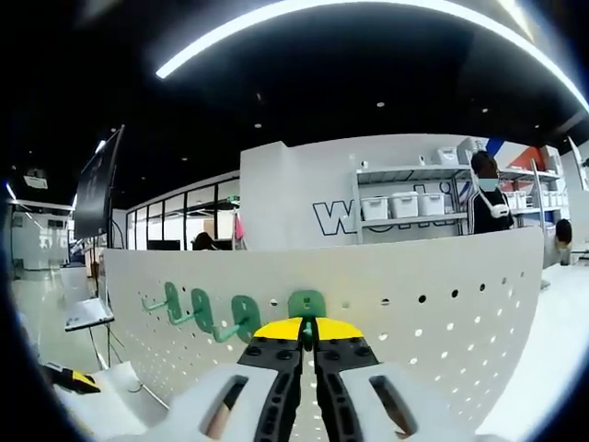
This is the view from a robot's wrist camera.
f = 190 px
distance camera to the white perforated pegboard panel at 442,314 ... 0.10 meters
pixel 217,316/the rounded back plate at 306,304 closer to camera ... The rounded back plate at 306,304
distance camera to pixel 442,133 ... 2.21 meters
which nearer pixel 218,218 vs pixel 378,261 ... Pixel 378,261
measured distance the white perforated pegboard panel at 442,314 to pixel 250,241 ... 2.77 meters
